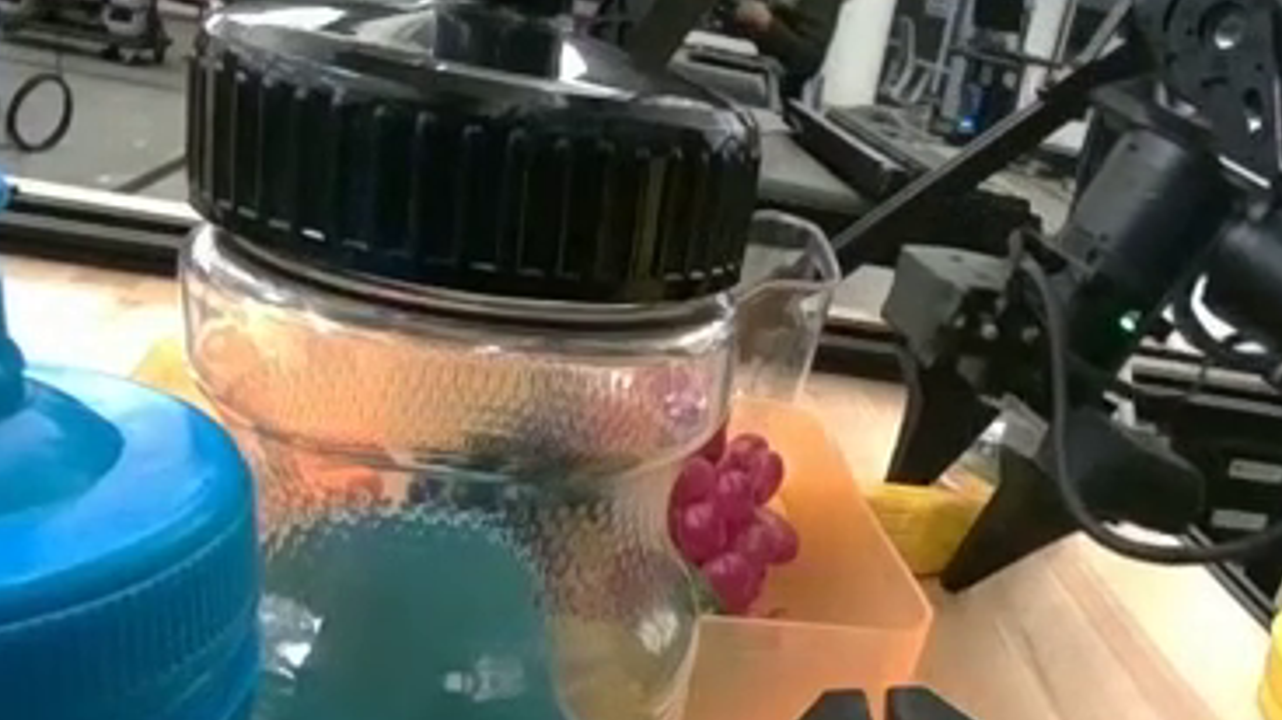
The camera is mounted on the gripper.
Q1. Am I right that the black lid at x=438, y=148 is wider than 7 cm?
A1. nope

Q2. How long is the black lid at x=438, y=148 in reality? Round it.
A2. 0.06 m

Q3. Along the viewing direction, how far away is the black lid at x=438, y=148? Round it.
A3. 0.11 m

